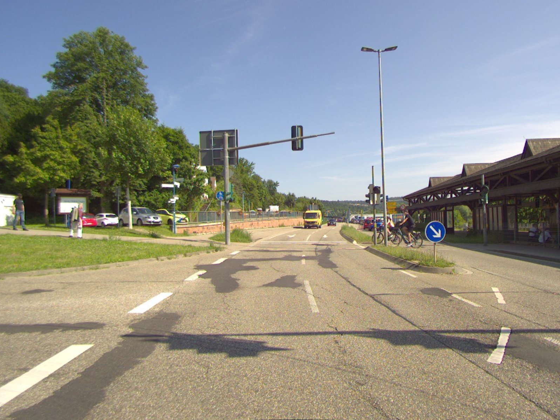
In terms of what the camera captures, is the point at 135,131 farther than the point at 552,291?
Yes

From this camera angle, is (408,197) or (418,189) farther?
(408,197)

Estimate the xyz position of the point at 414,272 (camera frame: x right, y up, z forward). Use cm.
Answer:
(377, -169, 943)

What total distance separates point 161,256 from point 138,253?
2.50 feet

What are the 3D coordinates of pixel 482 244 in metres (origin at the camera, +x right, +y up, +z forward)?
(11.14, -1.80, 18.36)

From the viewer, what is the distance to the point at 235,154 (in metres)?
19.9

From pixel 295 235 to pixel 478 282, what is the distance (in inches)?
831

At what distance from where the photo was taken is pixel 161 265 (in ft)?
36.8

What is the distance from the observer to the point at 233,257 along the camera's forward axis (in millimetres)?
13025

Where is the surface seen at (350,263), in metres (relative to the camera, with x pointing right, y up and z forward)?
(2.36, -1.71, 11.42)

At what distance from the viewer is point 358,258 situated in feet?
41.4

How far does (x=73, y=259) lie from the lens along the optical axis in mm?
11026

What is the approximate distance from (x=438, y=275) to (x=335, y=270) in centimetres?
279

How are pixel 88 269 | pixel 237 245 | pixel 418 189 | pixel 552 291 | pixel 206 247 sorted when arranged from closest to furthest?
pixel 552 291 → pixel 88 269 → pixel 206 247 → pixel 237 245 → pixel 418 189

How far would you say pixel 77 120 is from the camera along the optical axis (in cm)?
3767

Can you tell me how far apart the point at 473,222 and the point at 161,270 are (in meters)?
23.3

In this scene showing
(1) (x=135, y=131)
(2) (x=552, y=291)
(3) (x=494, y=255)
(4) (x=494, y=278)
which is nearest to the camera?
(2) (x=552, y=291)

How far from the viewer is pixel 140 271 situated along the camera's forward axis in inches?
387

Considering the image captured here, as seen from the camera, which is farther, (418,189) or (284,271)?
(418,189)

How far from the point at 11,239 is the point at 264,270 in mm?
10902

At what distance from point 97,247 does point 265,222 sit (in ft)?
121

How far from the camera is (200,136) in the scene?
66.4ft

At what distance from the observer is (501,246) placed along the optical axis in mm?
16863
